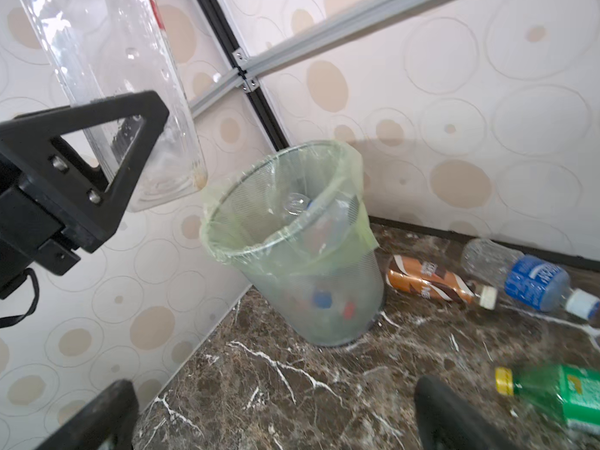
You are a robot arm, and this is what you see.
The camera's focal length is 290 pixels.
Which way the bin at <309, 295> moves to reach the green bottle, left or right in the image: right.
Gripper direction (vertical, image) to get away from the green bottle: up.
